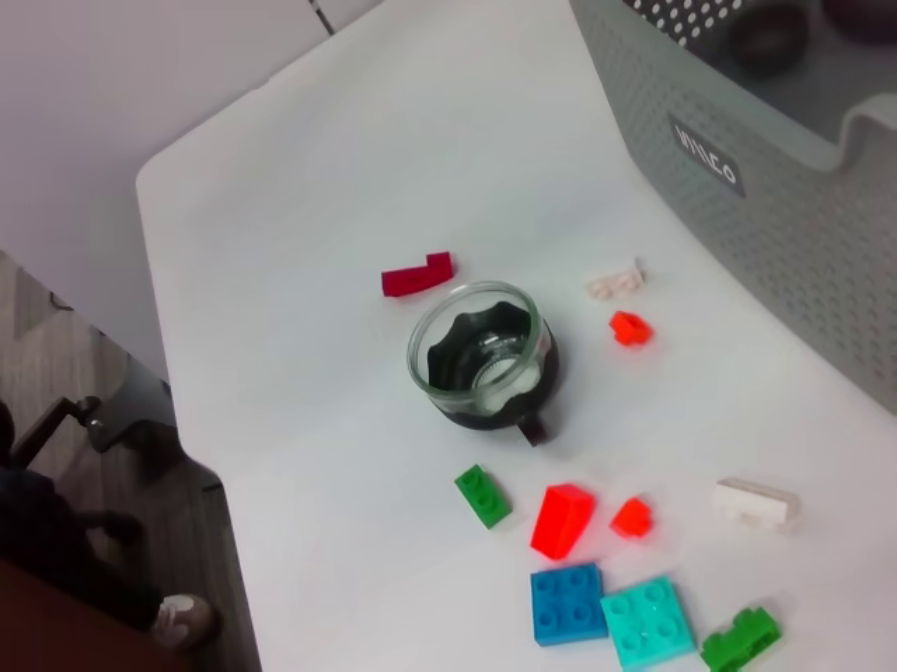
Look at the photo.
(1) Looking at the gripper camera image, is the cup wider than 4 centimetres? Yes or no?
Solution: Yes
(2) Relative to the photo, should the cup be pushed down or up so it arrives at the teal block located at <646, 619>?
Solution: Down
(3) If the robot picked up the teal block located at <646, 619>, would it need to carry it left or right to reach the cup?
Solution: Left
